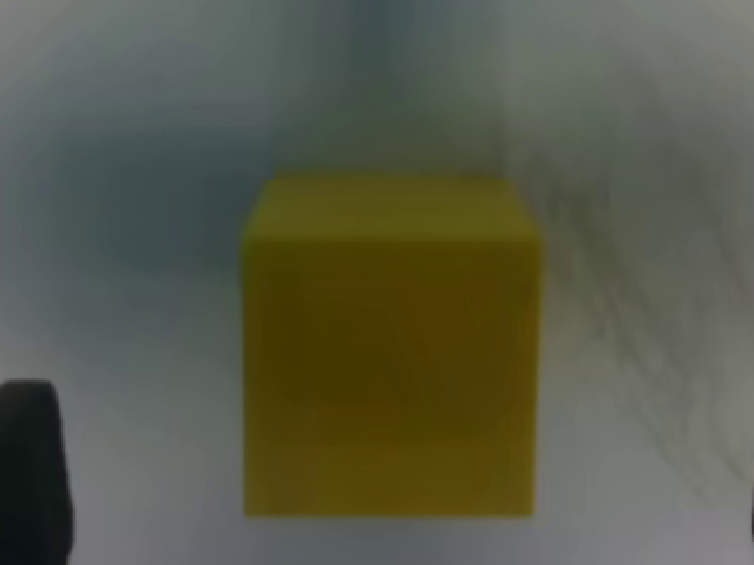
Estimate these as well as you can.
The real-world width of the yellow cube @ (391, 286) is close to 41 millimetres.
